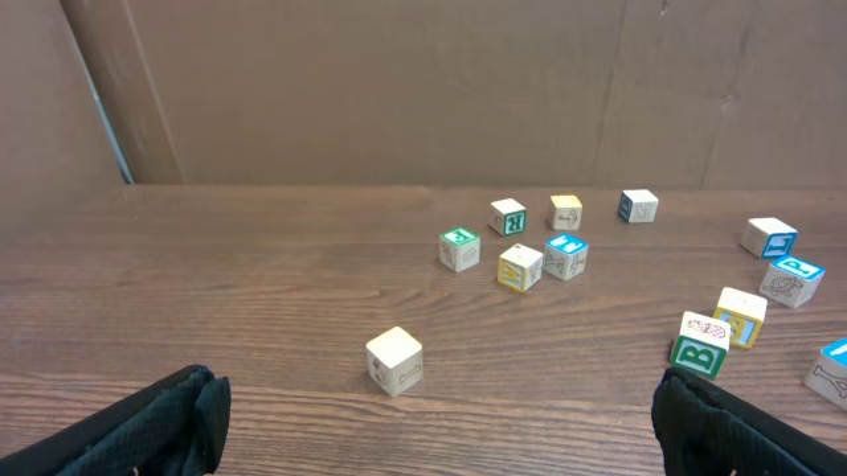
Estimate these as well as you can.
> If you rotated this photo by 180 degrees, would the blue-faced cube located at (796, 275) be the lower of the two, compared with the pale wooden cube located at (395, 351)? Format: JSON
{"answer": "yes"}
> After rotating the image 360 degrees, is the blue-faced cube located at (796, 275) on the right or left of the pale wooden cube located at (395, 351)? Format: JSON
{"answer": "right"}
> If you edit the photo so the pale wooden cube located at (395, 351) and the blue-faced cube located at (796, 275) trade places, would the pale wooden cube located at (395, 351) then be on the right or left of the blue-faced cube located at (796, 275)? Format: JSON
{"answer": "right"}
